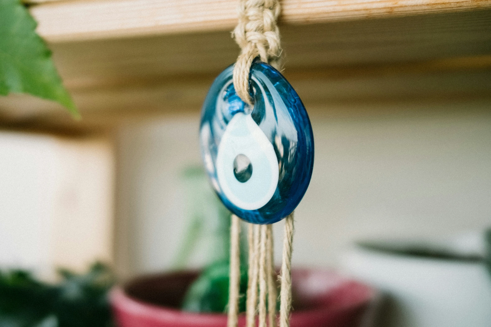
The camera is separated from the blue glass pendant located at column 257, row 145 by 0.212 meters.
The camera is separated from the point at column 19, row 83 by 0.246 meters.
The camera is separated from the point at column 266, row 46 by 0.227 meters.
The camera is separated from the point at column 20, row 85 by 0.246 meters.
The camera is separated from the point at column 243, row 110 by 0.220 meters.
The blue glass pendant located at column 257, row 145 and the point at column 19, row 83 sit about 0.125 meters from each other.
